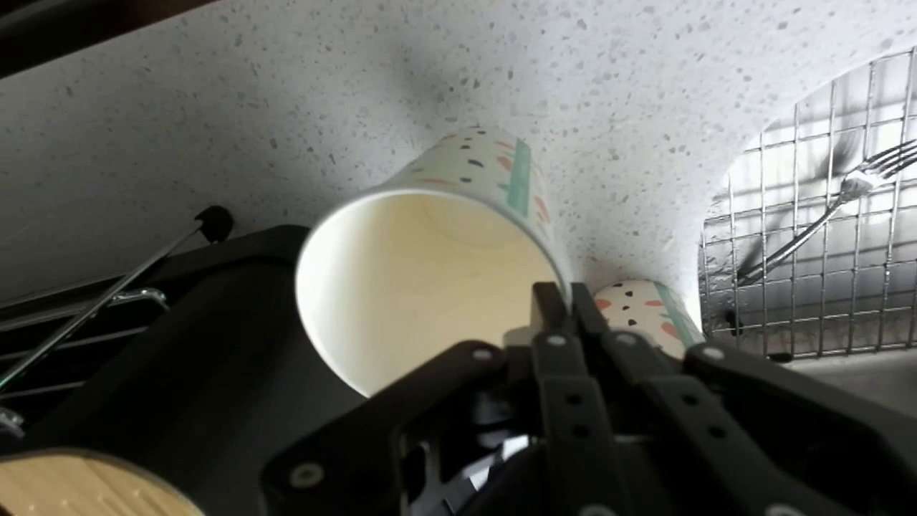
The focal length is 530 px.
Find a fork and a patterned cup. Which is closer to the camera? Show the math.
Fork: pixel (870, 174), depth ≈ 44.5 cm
Patterned cup: pixel (641, 309), depth ≈ 26.7 cm
Compare the depths: 26.7 < 44.5
Closer: patterned cup
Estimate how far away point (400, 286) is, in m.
0.21
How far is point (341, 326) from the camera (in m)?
0.18
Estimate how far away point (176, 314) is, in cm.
19.7
